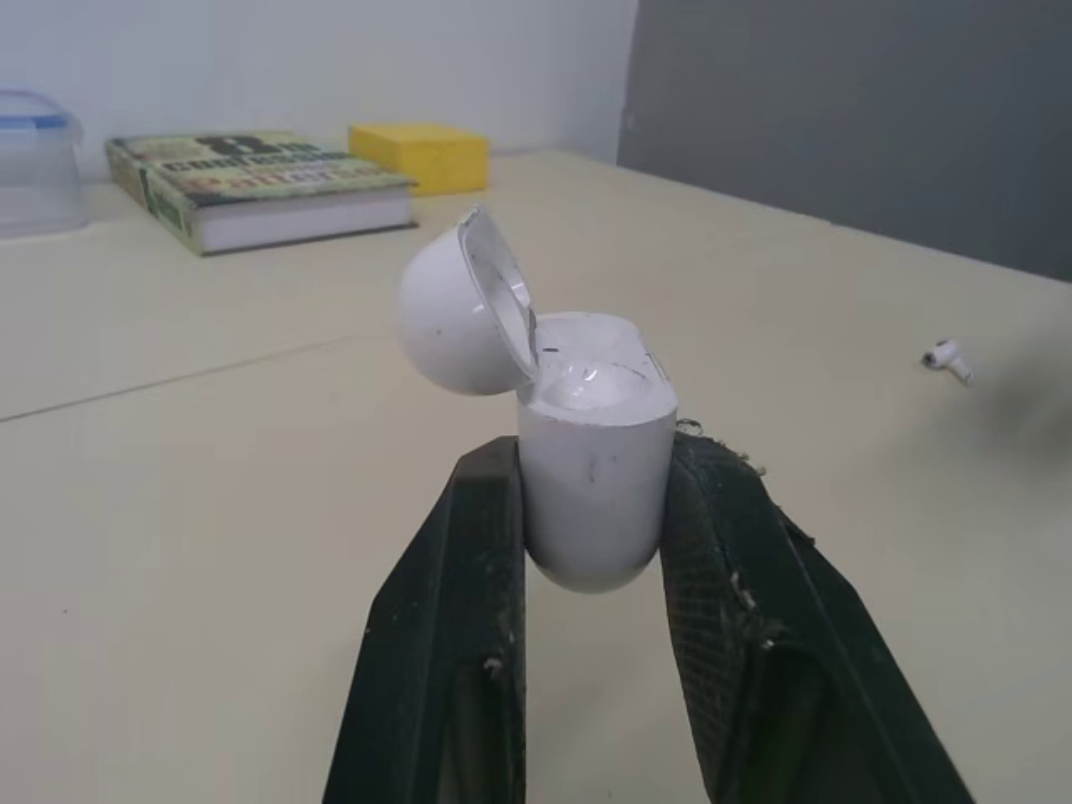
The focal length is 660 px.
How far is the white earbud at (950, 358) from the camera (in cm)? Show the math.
True size: about 2.2 cm
Opposite edges: (931, 350), (971, 368)
Apparent size = sqrt((971 - 931)^2 + (368 - 350)^2) = 44 px
Depth = focal length * true size / apparent size = 660 * 2.2 / 44 = 33.0 cm
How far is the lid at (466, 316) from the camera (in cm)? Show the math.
True size: about 1.9 cm
Opposite edges: (430, 245), (503, 390)
Apparent size = sqrt((503 - 430)^2 + (390 - 245)^2) = 162 px
Depth = focal length * true size / apparent size = 660 * 1.9 / 162 = 7.7 cm
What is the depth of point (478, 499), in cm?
7.4
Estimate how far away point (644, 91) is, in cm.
85.6
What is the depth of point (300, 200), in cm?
43.2
